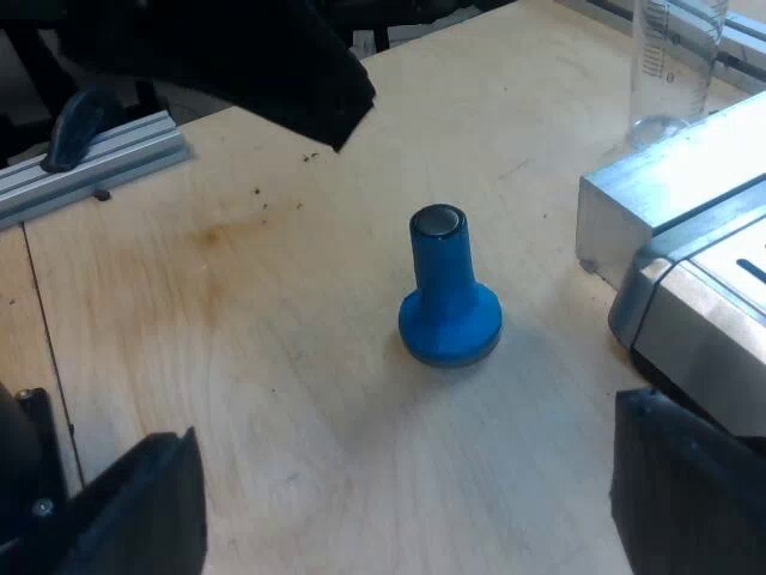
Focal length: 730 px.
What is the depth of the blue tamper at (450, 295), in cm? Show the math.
True size ≈ 7.5 cm
Endpoints: (450, 206), (450, 365)
Apparent size = 365 - 206 = 159 px
Depth = focal length · true size / apparent size = 730 · 7.5 / 159 = 34.4 cm
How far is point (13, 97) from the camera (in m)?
1.841
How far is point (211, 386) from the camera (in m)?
0.359
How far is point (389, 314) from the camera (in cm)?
37.8
